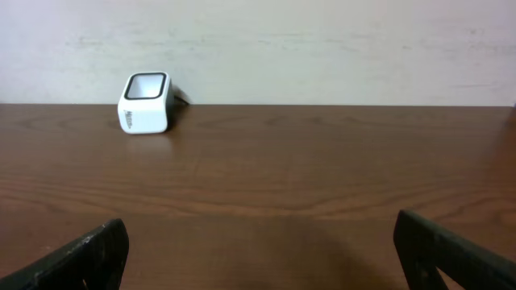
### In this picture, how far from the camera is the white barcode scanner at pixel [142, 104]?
~464 mm

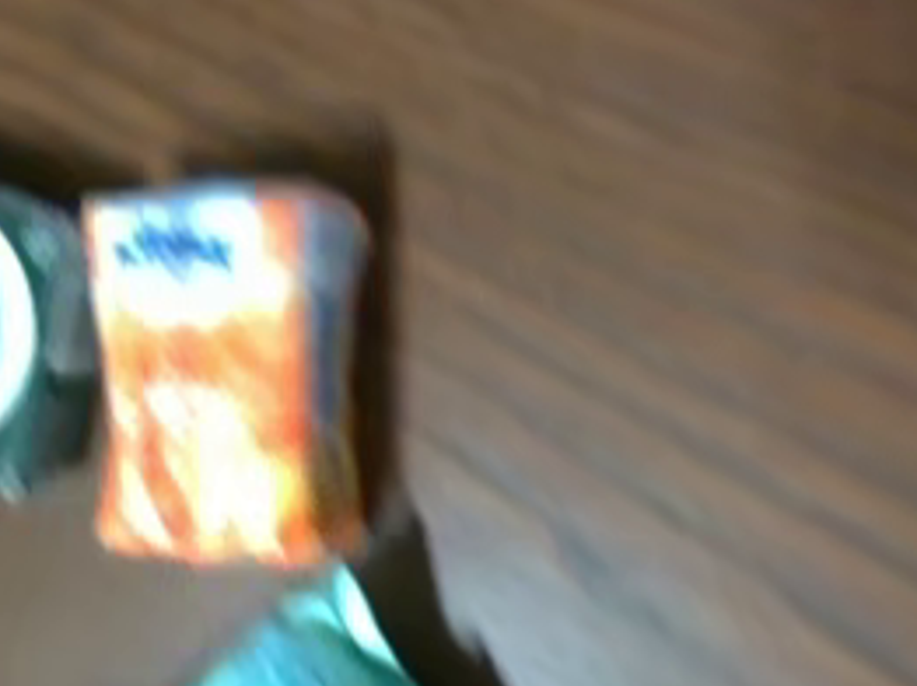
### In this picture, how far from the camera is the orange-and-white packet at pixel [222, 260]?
~222 mm

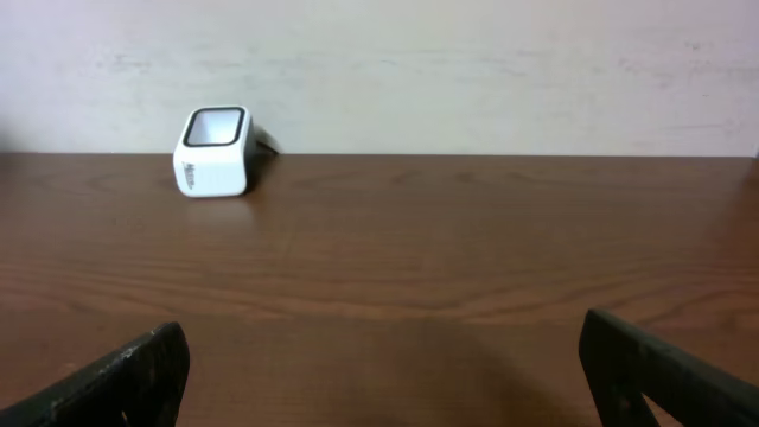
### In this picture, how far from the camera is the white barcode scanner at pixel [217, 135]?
~499 mm

